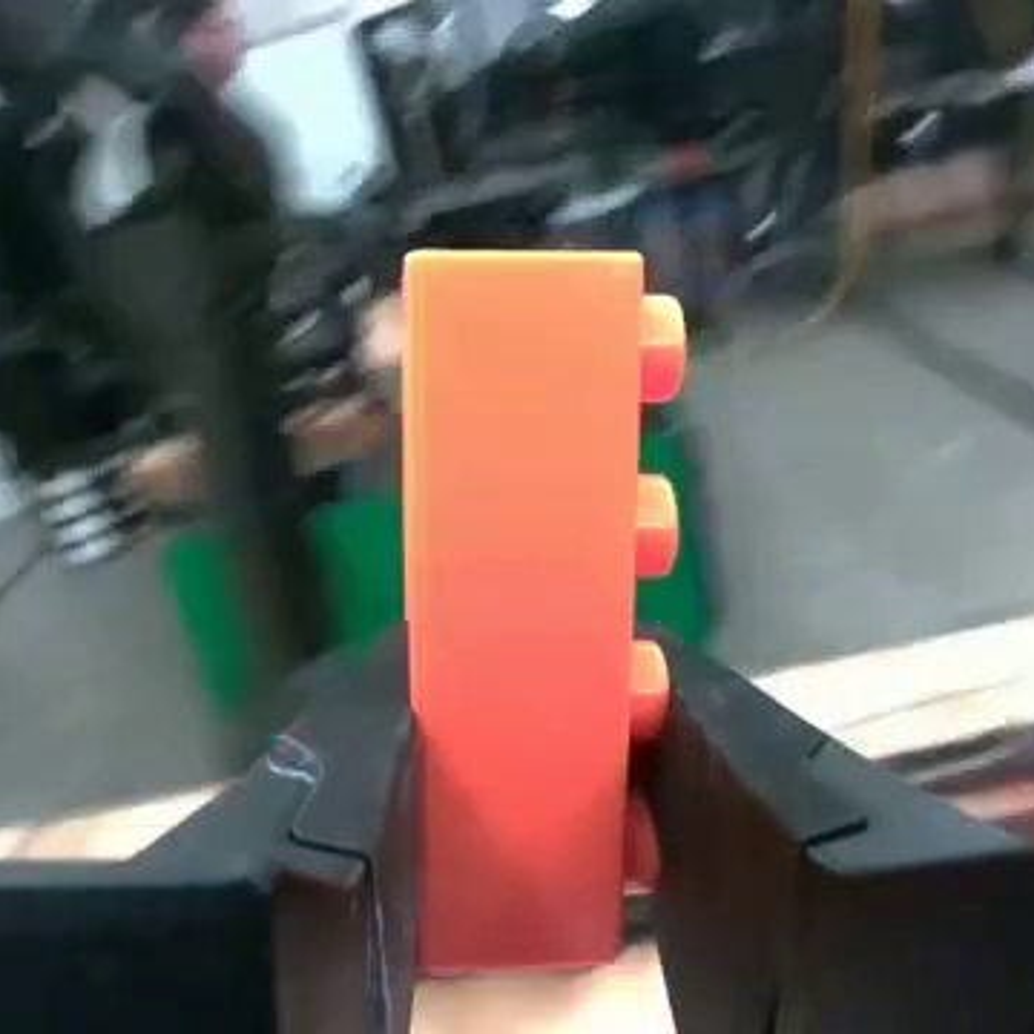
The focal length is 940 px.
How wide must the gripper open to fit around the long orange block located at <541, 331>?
1.9 cm wide.

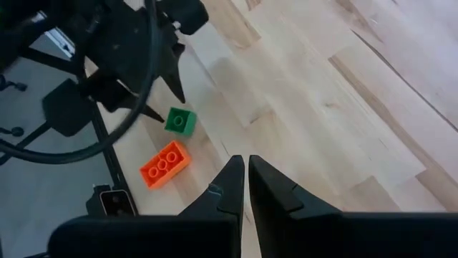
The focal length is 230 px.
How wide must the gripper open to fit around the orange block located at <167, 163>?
3.6 cm wide.

